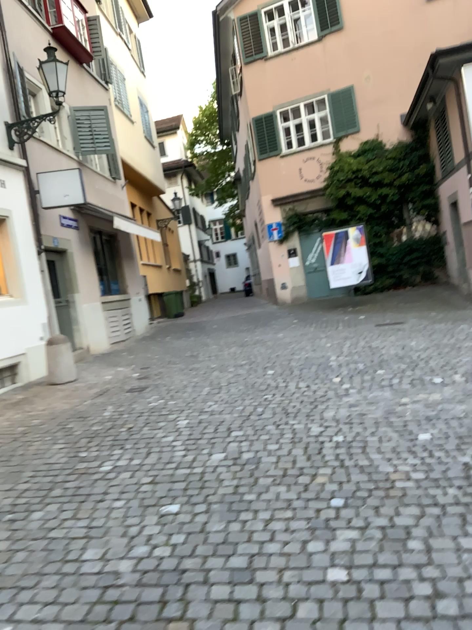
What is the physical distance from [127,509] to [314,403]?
7.12ft

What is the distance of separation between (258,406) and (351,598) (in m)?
2.75

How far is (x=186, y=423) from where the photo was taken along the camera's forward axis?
4.51 metres

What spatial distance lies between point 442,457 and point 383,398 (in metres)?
1.39

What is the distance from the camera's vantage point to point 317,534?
2.54 meters

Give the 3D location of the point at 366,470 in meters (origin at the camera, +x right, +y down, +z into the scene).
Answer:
(0.81, 0.99, 3.22)

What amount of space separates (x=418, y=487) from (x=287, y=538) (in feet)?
2.87

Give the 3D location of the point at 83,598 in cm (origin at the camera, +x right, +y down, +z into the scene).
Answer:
(-65, 124, 225)

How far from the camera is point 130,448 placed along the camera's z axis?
4043 mm

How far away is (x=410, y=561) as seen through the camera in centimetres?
225

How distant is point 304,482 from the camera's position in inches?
123

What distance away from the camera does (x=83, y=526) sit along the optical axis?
2.86 metres

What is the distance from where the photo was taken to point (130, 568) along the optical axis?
242 cm

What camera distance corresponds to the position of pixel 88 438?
172 inches

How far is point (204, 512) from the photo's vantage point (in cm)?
289

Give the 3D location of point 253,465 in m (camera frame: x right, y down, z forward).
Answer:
(0.12, 1.04, 3.47)
